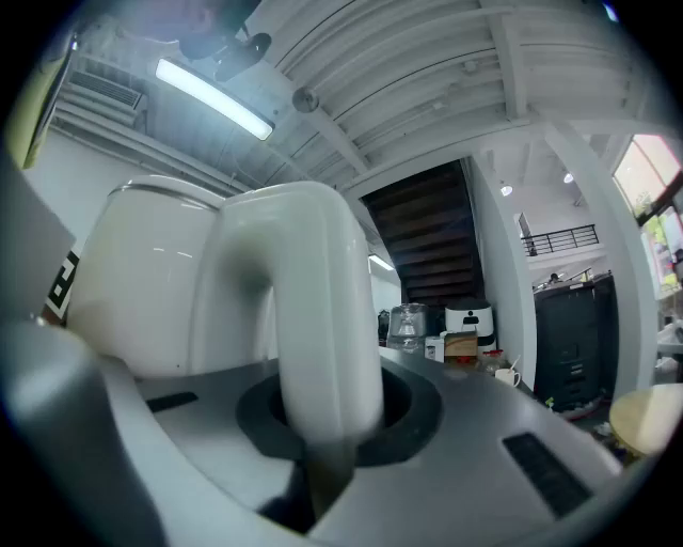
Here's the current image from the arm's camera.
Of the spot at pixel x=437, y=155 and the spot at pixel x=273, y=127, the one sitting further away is the spot at pixel x=437, y=155.
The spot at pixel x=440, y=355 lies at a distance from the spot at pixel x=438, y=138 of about 2.13 metres.
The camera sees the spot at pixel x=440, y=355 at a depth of 1.34 metres.
